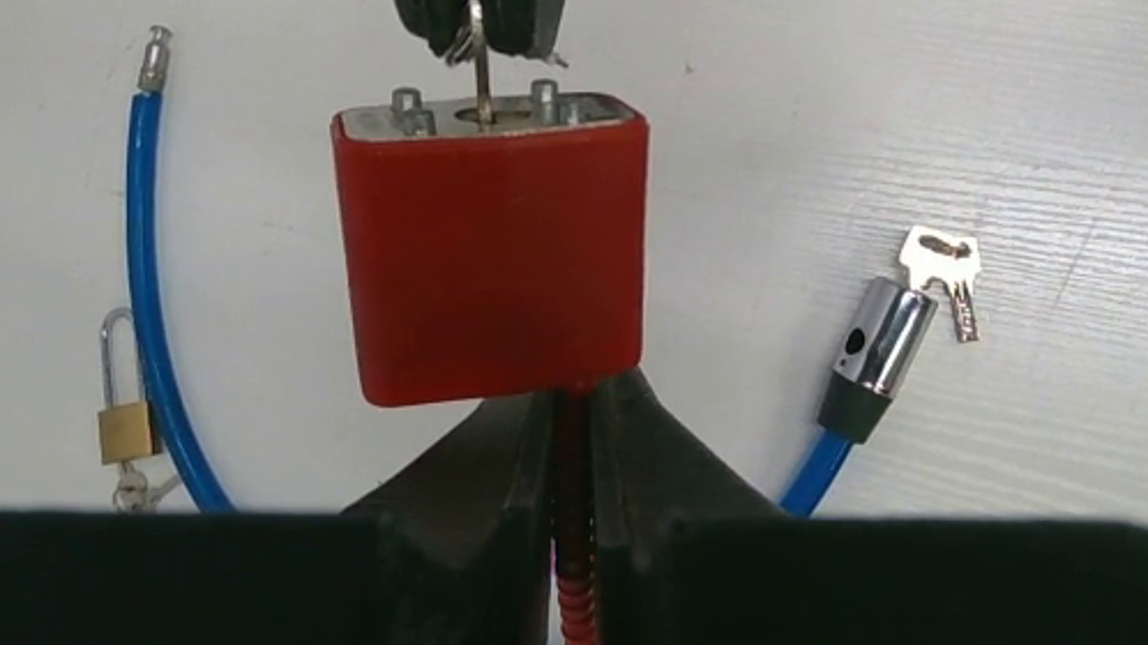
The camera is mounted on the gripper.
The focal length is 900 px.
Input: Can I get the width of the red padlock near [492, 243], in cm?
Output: 3.1 cm
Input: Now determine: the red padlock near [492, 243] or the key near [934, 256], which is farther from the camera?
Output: the key
